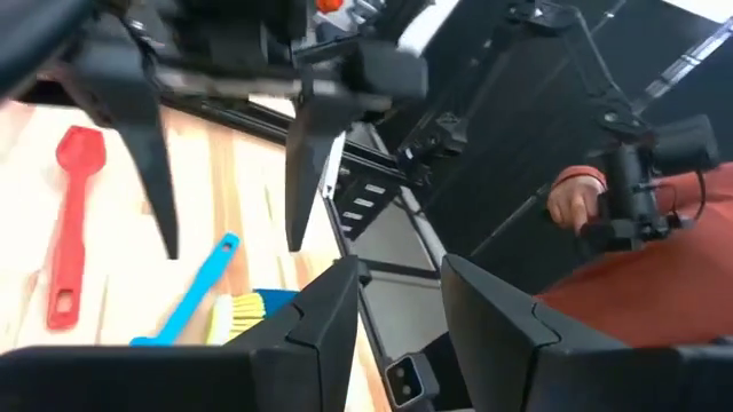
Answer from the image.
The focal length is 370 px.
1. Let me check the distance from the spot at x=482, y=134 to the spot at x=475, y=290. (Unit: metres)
About 2.497 m.
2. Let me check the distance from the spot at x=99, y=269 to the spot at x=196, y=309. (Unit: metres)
About 0.090 m.
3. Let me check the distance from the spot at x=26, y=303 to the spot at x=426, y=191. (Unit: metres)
About 2.502 m.
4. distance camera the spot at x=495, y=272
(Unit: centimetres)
About 220.7 cm.
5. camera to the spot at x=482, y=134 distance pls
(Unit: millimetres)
About 2417 mm.
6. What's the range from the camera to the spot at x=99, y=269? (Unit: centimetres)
About 32.6 cm.
